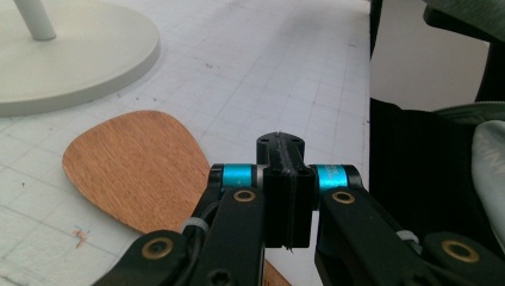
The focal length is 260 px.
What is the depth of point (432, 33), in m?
2.31
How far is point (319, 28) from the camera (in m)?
0.37
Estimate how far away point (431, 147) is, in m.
0.30
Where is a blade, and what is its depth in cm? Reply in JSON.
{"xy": [137, 161], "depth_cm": 16.1}
